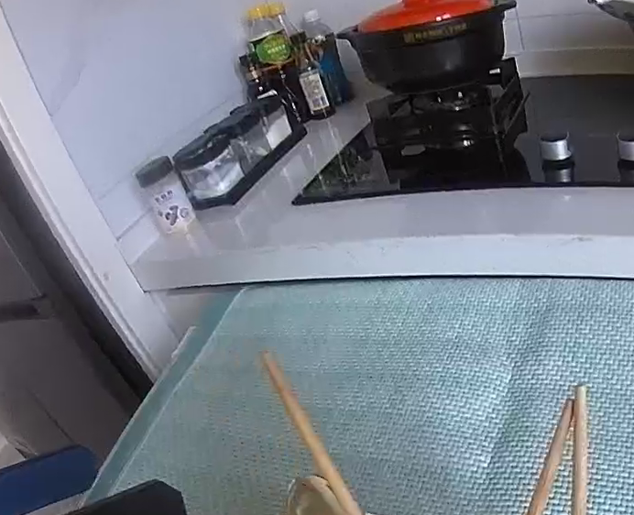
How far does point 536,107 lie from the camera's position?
77.4 centimetres

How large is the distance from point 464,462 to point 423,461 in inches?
1.28

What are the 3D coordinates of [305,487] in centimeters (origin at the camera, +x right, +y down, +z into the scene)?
(-0.7, 10.2, 23.9)

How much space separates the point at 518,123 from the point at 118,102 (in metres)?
0.574

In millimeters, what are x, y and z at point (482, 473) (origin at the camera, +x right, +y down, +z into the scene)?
(119, 156, 374)

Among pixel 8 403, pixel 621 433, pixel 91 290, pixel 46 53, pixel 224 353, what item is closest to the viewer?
pixel 621 433

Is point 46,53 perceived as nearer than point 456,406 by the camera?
No

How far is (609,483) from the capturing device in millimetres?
321

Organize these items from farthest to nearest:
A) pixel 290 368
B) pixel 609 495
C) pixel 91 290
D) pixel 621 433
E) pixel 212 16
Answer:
pixel 212 16 > pixel 91 290 > pixel 290 368 > pixel 621 433 > pixel 609 495

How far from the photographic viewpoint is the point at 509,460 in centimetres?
37.3

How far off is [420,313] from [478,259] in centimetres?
8.0

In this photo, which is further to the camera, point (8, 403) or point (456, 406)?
point (8, 403)

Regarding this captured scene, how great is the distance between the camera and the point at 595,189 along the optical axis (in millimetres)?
536

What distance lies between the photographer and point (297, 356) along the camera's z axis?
0.567 m

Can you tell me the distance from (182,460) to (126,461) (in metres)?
0.081

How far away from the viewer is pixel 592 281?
48.8 centimetres

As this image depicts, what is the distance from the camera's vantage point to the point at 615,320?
1.434 feet

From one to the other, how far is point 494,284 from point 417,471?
21.9cm

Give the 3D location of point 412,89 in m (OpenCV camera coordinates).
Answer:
(0.121, -0.238, 0.755)

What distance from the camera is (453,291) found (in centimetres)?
55.3

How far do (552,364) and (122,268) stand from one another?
609 mm

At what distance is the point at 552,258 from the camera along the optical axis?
502mm

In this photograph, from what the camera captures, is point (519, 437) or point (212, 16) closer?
point (519, 437)
